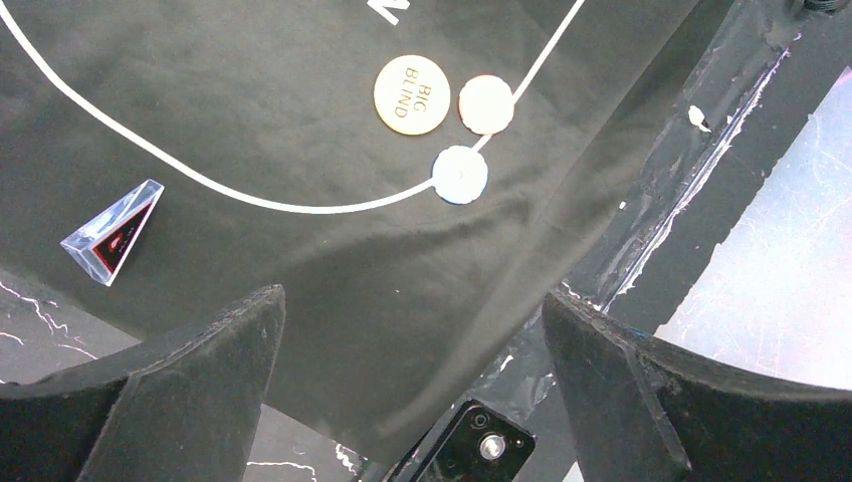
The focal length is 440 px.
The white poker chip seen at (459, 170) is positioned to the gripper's right.
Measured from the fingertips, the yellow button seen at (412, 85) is eighteen centimetres away.
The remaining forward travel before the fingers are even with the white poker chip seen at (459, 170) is fifteen centimetres.
